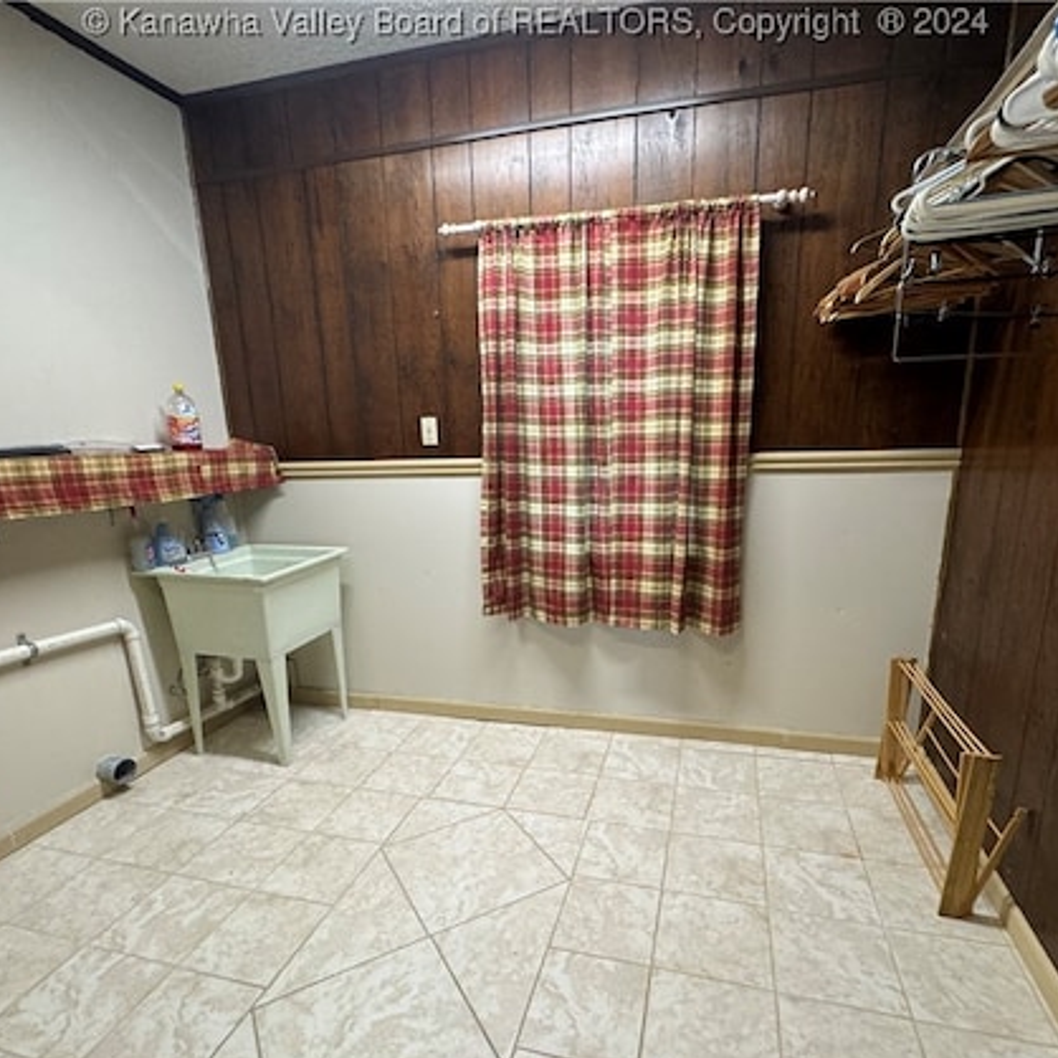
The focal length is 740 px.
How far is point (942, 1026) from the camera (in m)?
1.831
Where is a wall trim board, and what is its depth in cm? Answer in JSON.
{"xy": [553, 120], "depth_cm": 272.1}
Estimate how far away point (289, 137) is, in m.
3.009
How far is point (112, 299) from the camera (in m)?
2.809
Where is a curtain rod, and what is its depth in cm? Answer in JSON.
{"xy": [765, 201], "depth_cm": 253.1}
